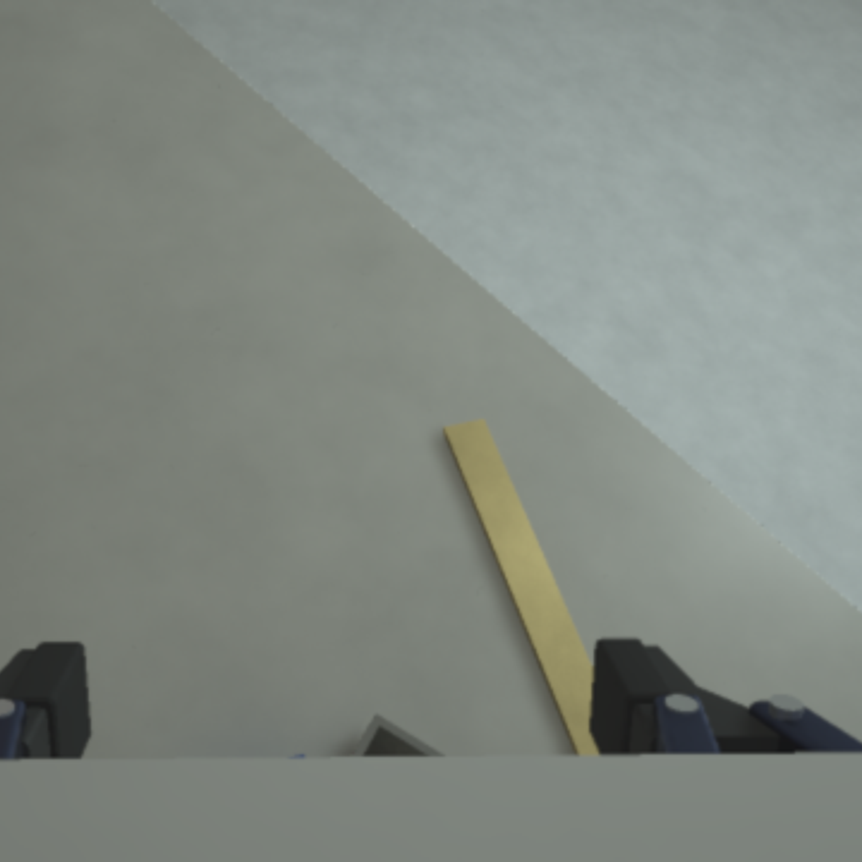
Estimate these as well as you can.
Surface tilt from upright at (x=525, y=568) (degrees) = 90
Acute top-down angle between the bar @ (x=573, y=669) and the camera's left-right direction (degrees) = 70
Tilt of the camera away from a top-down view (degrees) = 34
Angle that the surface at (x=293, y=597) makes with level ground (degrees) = 0
